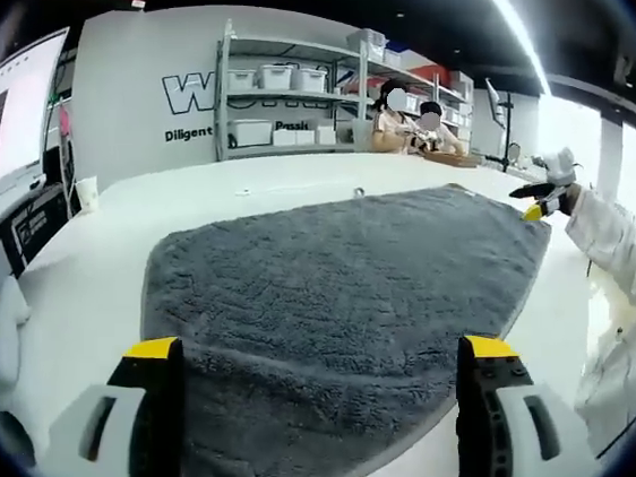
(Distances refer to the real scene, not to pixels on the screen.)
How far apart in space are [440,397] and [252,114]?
2887 mm

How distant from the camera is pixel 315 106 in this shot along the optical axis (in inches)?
108.54

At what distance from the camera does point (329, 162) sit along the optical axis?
2.933 feet

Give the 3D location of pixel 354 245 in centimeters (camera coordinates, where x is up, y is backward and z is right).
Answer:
(-0.8, -27.1, 4.2)

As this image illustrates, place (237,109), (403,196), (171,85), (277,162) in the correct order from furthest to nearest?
(237,109), (171,85), (277,162), (403,196)

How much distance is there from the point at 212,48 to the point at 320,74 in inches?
50.66

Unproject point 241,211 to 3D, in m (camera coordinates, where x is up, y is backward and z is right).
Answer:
(0.043, -0.371, -0.123)

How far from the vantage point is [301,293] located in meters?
0.193

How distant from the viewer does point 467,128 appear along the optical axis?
378.8 cm

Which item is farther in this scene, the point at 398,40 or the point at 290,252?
the point at 398,40

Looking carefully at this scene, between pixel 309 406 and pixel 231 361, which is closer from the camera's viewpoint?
pixel 309 406

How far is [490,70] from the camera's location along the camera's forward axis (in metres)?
3.209

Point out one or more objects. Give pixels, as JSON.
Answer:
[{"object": "white worktop", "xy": [99, 270]}]

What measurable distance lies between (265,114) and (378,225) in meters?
2.691

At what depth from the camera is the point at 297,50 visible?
1992 millimetres

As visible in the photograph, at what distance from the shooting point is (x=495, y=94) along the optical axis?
4.527 ft

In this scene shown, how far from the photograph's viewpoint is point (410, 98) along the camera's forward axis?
275.3 centimetres

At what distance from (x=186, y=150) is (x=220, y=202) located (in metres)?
2.335
